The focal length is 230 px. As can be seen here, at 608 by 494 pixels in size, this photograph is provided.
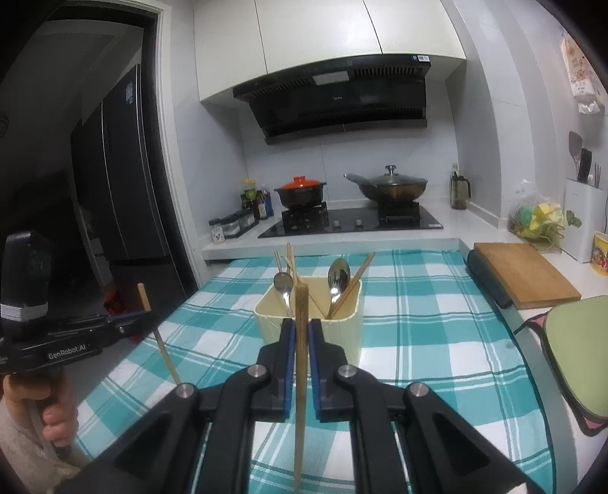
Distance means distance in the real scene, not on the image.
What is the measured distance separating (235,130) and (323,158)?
566mm

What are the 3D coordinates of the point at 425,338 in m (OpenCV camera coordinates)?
(0.237, 0.143, 0.380)

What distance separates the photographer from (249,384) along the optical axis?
3.21 inches

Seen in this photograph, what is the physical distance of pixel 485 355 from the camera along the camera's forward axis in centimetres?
29.2

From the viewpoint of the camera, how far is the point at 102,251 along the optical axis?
6.118 ft

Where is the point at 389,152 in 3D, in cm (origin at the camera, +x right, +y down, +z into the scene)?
(48.5, -60.0, 109.9)

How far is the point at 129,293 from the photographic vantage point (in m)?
1.296

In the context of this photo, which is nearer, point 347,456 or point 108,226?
point 347,456

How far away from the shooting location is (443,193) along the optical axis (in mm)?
1093

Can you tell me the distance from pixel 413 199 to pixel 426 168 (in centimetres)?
38.9

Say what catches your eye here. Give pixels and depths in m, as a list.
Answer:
- checked cloth (437,342): 0.361 m

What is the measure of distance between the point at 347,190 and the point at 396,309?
937mm

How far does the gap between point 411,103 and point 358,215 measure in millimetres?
639

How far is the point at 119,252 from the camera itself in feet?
3.817

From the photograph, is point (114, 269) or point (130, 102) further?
point (114, 269)

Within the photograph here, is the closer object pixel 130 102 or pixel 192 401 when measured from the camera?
pixel 192 401

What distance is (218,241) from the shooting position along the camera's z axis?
100.9 centimetres

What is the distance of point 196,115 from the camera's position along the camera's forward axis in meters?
0.878
